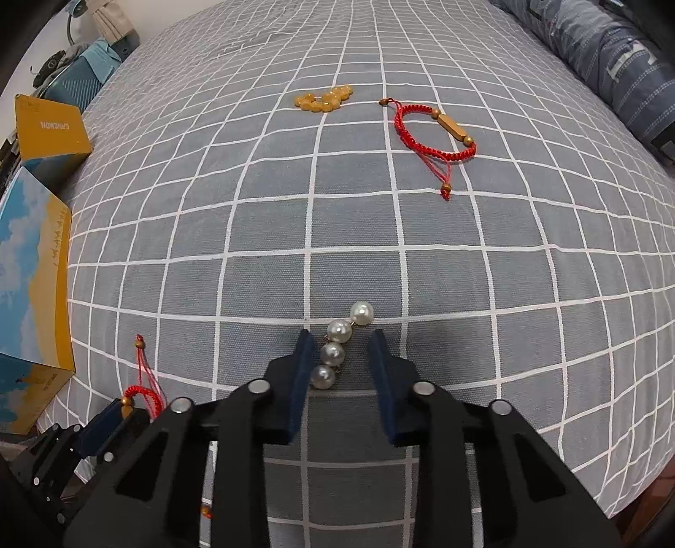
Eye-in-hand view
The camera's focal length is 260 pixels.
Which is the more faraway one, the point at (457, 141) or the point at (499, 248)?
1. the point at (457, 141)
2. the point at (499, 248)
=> 1. the point at (457, 141)
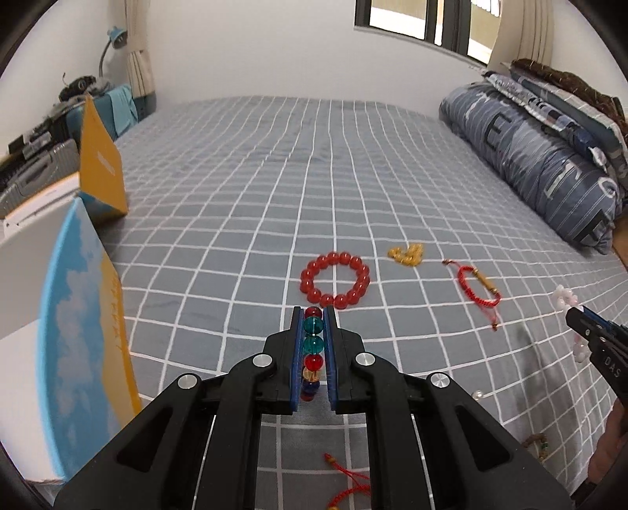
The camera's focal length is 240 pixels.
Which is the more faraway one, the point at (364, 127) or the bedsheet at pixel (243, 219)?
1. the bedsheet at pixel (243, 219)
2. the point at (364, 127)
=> 2. the point at (364, 127)
